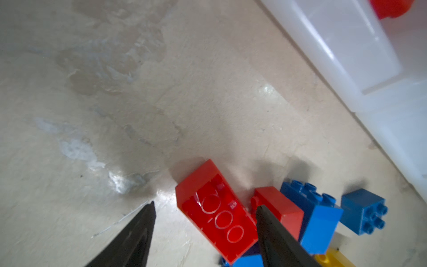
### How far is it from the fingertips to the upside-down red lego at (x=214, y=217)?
0.8 cm in a straight line.

